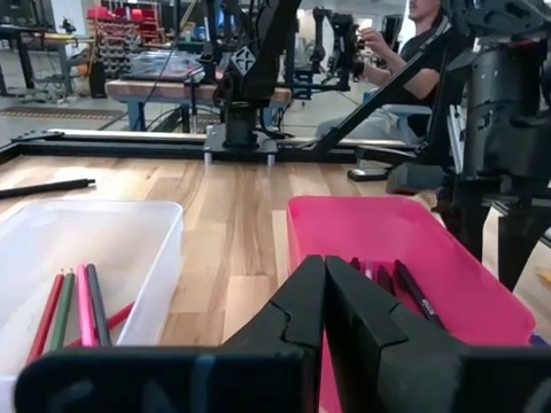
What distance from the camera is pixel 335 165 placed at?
66.6 cm

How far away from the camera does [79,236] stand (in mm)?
343

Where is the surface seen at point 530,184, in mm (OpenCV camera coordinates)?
(191, -17, 267)

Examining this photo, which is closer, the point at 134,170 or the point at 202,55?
the point at 134,170

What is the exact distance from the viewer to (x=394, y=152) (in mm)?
612

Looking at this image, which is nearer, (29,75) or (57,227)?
(57,227)

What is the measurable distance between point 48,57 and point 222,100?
502.2 centimetres

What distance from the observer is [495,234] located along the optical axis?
445 mm

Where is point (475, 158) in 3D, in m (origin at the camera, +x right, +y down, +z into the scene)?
(0.160, -0.038, 0.287)

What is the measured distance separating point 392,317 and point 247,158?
600 mm

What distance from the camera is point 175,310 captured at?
29.8 cm

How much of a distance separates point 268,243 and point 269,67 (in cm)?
35.1

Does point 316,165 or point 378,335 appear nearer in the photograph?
point 378,335

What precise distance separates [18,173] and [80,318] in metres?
0.398

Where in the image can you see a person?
(416, 43)

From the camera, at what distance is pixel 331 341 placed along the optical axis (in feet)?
0.290

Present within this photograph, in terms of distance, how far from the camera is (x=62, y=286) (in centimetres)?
31.7

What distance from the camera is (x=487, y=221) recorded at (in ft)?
1.565
